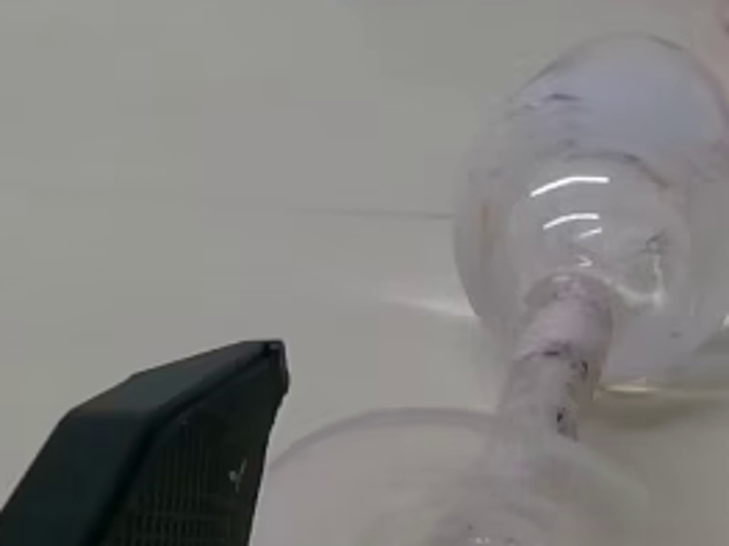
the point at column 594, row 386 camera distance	0.21 m
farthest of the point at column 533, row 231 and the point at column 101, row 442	the point at column 533, row 231
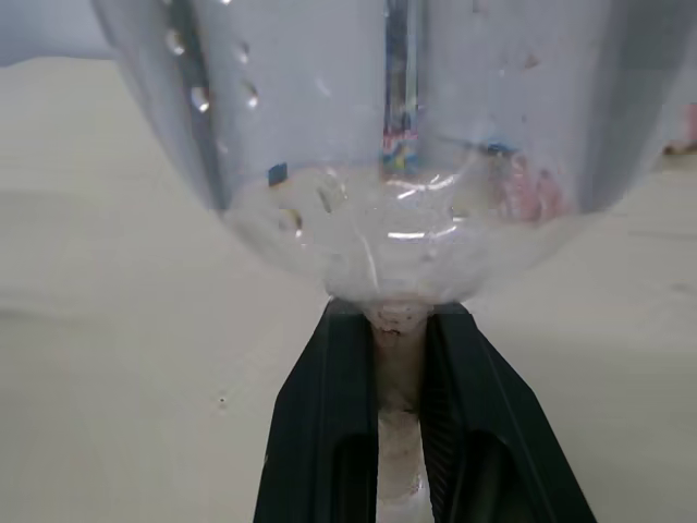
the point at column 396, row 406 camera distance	0.08 m
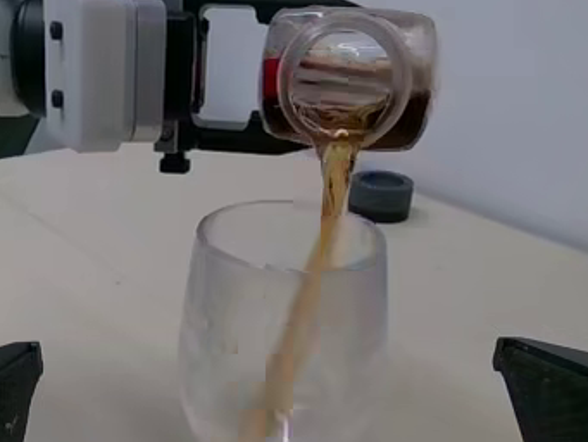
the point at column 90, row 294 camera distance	0.51 m
